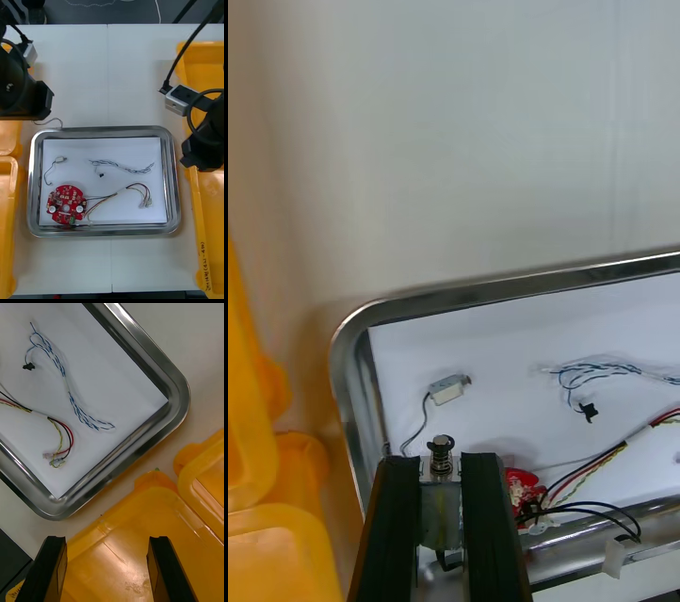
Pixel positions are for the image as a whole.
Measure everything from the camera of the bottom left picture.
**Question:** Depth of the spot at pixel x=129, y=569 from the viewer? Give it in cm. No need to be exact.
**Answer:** roughly 30 centimeters

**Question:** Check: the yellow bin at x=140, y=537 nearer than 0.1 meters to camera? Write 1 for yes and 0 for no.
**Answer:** 0

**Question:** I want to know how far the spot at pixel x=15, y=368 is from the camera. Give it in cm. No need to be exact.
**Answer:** roughly 24 centimeters

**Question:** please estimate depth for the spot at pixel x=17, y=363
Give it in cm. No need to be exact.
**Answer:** roughly 24 centimeters

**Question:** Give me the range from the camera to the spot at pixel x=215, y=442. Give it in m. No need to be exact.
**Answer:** roughly 0.17 meters

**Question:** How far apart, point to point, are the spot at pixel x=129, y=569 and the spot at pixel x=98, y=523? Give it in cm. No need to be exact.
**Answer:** roughly 15 centimeters

